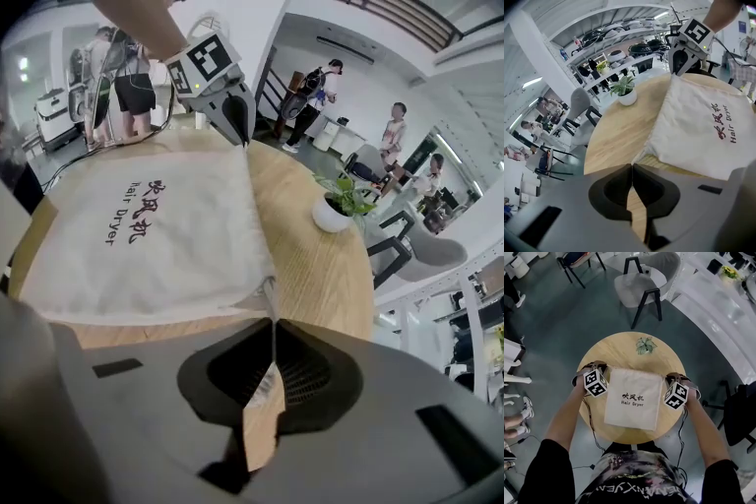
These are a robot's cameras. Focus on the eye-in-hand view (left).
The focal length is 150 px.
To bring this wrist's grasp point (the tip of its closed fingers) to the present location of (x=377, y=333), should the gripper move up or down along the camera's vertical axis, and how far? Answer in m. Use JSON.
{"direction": "down", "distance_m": 0.681}

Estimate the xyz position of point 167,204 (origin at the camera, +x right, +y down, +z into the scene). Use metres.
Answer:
(-0.107, -0.059, 0.177)

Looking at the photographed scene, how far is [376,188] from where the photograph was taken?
1176 mm

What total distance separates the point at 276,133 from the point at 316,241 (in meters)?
3.119

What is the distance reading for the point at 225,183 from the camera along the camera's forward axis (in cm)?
21.1

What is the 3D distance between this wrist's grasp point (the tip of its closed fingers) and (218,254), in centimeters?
8.1

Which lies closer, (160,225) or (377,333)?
(160,225)

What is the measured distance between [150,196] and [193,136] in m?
0.250

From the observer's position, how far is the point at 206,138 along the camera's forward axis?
0.315 meters

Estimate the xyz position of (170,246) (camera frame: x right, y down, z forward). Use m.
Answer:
(-0.083, -0.005, 0.148)

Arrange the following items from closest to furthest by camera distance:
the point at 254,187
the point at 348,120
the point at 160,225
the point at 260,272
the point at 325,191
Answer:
1. the point at 260,272
2. the point at 160,225
3. the point at 254,187
4. the point at 325,191
5. the point at 348,120

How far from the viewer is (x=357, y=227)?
0.235m

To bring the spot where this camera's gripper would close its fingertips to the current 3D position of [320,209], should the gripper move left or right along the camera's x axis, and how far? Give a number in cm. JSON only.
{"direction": "right", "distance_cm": 8.4}

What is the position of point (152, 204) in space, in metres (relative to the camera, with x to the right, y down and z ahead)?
(-0.127, -0.057, 0.173)

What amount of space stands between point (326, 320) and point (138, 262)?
0.199 meters

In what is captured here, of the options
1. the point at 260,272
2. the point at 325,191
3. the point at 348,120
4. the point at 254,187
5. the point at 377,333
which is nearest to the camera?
the point at 260,272

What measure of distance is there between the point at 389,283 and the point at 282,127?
302.2cm

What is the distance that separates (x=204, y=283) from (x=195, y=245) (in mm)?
41

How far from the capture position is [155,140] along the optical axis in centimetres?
27.8

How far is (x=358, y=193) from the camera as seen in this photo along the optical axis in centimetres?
15.2

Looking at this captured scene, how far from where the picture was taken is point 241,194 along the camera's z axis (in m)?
0.193

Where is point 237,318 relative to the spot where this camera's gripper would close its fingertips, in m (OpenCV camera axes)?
(-0.024, 0.007, 0.017)

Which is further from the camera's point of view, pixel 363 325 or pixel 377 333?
pixel 377 333

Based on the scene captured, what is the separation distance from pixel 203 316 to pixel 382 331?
159.9 centimetres

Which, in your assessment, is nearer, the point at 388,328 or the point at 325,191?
the point at 325,191

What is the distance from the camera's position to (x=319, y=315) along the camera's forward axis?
0.460ft

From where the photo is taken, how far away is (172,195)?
185 mm
